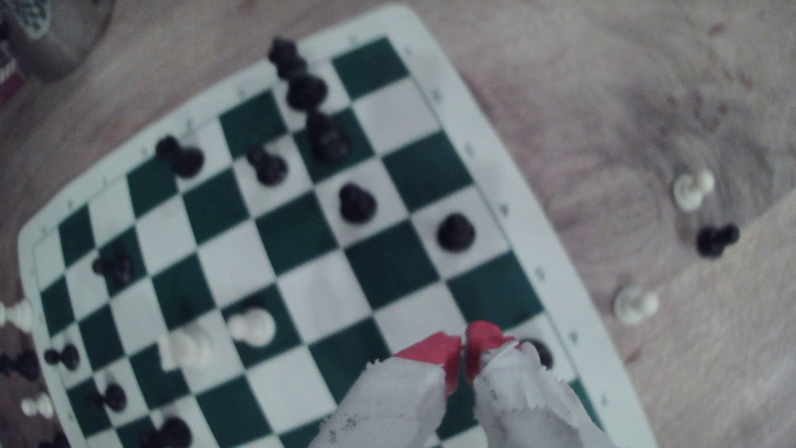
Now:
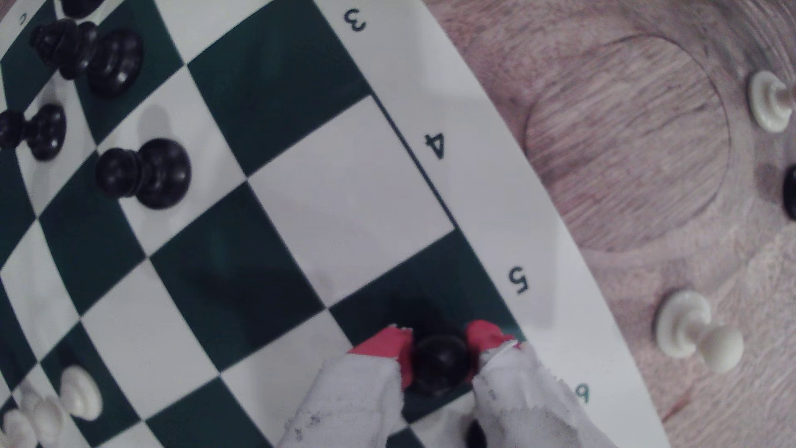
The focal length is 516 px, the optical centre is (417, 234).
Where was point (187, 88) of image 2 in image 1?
[379, 169]
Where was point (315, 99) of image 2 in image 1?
[451, 184]
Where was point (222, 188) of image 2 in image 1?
[399, 220]
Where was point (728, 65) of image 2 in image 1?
[660, 174]
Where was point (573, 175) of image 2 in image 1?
[570, 228]
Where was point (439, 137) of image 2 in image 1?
[506, 207]
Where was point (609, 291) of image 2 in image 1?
[588, 286]
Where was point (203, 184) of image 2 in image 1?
[389, 217]
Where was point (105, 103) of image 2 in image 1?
[327, 166]
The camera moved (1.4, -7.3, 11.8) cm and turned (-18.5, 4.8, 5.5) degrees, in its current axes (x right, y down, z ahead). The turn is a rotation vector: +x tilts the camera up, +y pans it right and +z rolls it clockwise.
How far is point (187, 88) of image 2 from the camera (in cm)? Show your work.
Same point in image 1: (379, 169)
Lens distortion: too large to triangulate
Depth ≈ 11.4 cm
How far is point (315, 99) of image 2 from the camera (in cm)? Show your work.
Same point in image 1: (451, 184)
Lens distortion: small
With the camera's turn undone = (451, 184) rotated by (18.5, -4.8, -5.5) degrees = (395, 3)
Parallax in y = 3 - 99 = -96 px
Pixels from centre = 3 - 234 = -231 px
Depth = (focal length * move down - pixels from centre * move ahead) / parallax = (516 * (-7.3) - (-231) * 11.8) / (-96) = (-3766.8 - (-2725.8)) / (-96) = -1041 / (-96) = 10.8 cm
